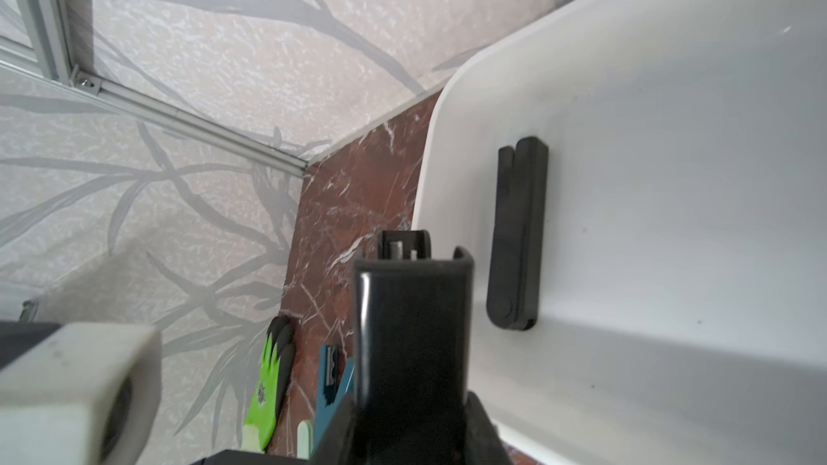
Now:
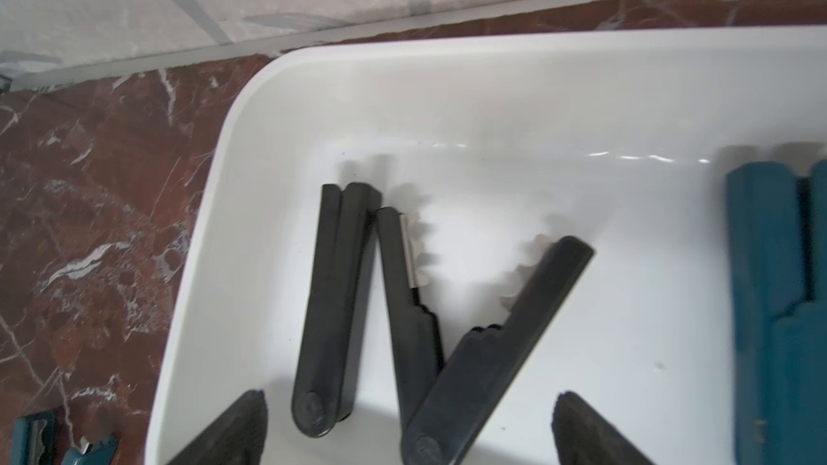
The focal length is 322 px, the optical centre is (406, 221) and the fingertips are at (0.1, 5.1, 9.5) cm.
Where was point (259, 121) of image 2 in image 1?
[453, 113]
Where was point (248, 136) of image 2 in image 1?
[446, 127]
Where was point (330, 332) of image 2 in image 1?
[511, 236]
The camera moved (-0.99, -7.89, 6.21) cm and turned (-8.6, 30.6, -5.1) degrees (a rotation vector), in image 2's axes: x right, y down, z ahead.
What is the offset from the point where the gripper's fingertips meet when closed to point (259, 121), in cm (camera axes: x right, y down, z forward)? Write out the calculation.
Match in image 1: (453, 113)
Lens distortion: small
Without the rotation = (453, 113) rotated by (8.6, -30.6, 5.1) degrees = (285, 43)
Parallax in y = 43 − 121 = -78 px
Pixels from centre = 43 − 221 = -178 px
Depth = (focal length × move down − pixels from centre × move ahead) ÷ parallax = (322 × (-7.89) − (-178) × 6.21) ÷ (-78) = (-2540.58 − (-1105.38)) ÷ (-78) = -1435.2 ÷ (-78) = 18.4 cm
Right of the camera ≈ -8.3 cm
Down from the camera ≈ -5.3 cm
From the fingertips = (right, down, depth) − fingertips = (-8.3, -5.3, 18.4) − (0.1, 5.1, 9.5) = (-8.4, -10.4, 8.9) cm
If I closed now, would that point be between the fingertips? no
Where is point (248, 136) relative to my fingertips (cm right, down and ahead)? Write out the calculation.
Match in image 1: (446, 127)
Lens distortion: small
Without the rotation = (446, 127) rotated by (8.6, -30.6, 5.1) degrees = (275, 57)
Parallax in y = 57 − 136 = -79 px
Pixels from centre = 57 − 221 = -164 px
Depth = (focal length × move down − pixels from centre × move ahead) ÷ parallax = (322 × (-7.89) − (-164) × 6.21) ÷ (-79) = (-2540.58 − (-1018.44)) ÷ (-79) = -1522.14 ÷ (-79) = 19.3 cm
Right of the camera ≈ -9.4 cm
Down from the camera ≈ -4.8 cm
From the fingertips = (right, down, depth) − fingertips = (-9.4, -4.8, 19.3) − (0.1, 5.1, 9.5) = (-9.5, -9.9, 9.8) cm
If I closed now, would that point be between the fingertips? no
